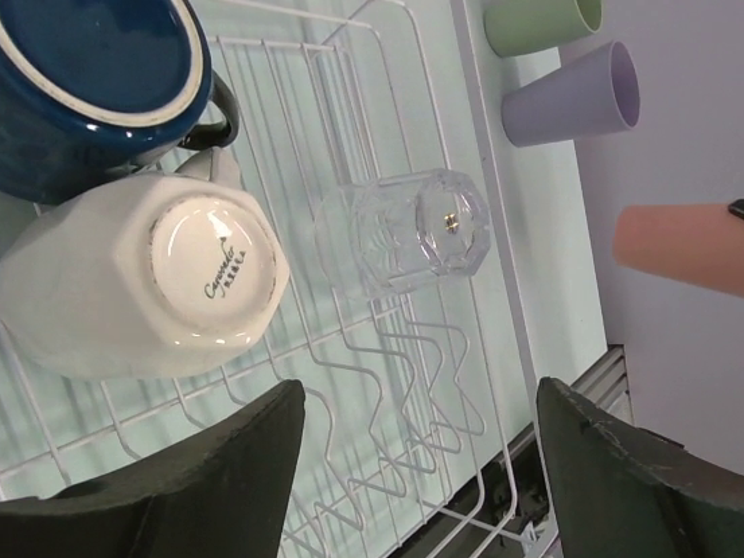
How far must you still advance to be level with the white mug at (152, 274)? ~34 mm
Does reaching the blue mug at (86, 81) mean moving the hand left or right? Left
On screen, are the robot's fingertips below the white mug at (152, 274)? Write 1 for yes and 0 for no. 1
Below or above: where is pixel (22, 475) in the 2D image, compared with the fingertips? Below
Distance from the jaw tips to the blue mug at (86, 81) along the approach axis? ~96 mm
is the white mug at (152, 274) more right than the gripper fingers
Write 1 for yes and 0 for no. 0
